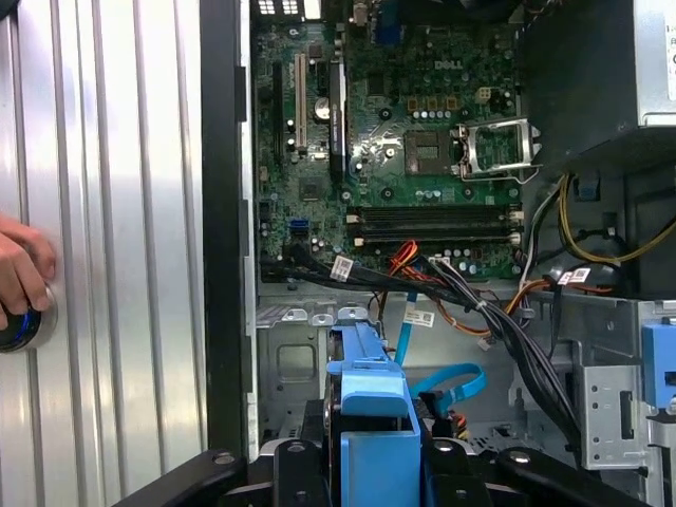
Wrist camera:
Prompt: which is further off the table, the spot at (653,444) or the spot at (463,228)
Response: the spot at (653,444)

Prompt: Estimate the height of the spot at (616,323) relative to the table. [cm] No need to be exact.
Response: approx. 14 centimeters

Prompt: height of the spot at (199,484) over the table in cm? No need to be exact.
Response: approx. 31 centimeters

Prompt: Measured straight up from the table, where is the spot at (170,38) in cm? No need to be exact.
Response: approx. 0 centimeters

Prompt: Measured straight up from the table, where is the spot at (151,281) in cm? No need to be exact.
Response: approx. 0 centimeters

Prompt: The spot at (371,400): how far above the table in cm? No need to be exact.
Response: approx. 29 centimeters

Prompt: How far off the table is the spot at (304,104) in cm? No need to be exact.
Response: approx. 3 centimeters

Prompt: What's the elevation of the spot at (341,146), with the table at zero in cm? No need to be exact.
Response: approx. 8 centimeters

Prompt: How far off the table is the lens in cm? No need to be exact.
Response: approx. 40 centimeters

